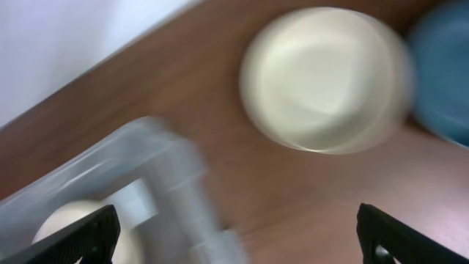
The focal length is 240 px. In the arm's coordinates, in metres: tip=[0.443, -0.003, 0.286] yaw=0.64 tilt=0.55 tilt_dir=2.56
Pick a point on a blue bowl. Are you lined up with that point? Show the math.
Blue bowl: pixel (438, 40)
Where the gripper would land: (271, 167)
Error right in the picture ≈ 0.236 m
Error up in the picture ≈ 0.182 m
Picture right, in the arm's axes = (cos(yaw), sin(yaw)) = (cos(0.64), sin(0.64)) = (0.802, 0.597)
Picture up, in the arm's axes = (-sin(yaw), cos(yaw)) = (-0.597, 0.802)
Move = error right * picture right + error up * picture up = 0.236 * (0.802, 0.597) + 0.182 * (-0.597, 0.802) = (0.081, 0.287) m
New position = tip + move = (0.443, -0.003) + (0.081, 0.287) = (0.524, 0.284) m
Distance to move = sqrt(0.081^2 + 0.287^2) = 0.298 m
Lined up (within 0.02 m)? 0.298 >= 0.02, so no
